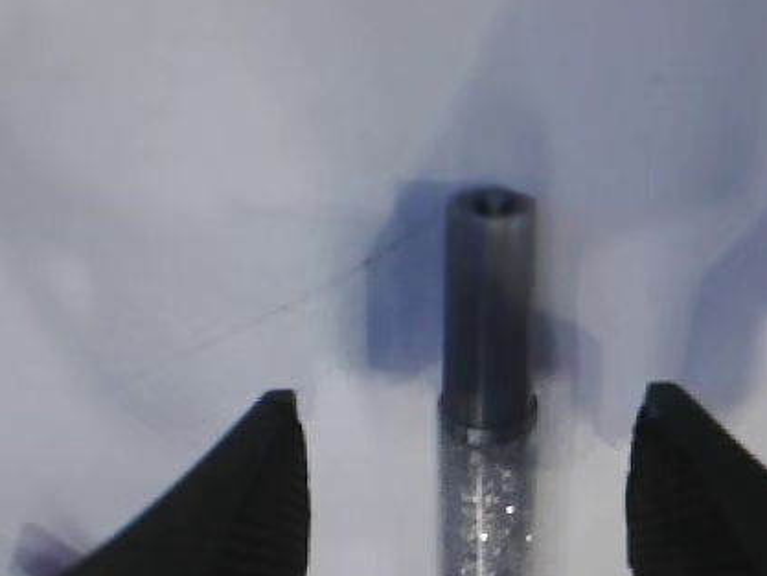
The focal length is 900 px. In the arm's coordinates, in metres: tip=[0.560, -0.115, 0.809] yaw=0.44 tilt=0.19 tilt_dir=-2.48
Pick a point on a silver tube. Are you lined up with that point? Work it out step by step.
Silver tube: at (486, 459)
Where the gripper would land: (462, 412)
Gap right in the picture ≈ 0.004 m
Gap up in the picture ≈ -0.006 m
Picture right, in the arm's axes = (cos(yaw), sin(yaw)) = (cos(0.44), sin(0.44)) = (0.905, 0.426)
Picture up, in the arm's axes = (-sin(yaw), cos(yaw)) = (-0.426, 0.905)
Move = gap right × picture right + gap up × picture up = 0.004 × (0.905, 0.426) + (-0.006) × (-0.426, 0.905) = (0.006, -0.004) m
Target = tip + move = (0.560, -0.115) + (0.006, -0.004) = (0.566, -0.119) m
Distance to move = √(0.006² + (-0.004)²) = 0.007 m
Lined up (within 0.02 m)? 0.007 < 0.02, so yes
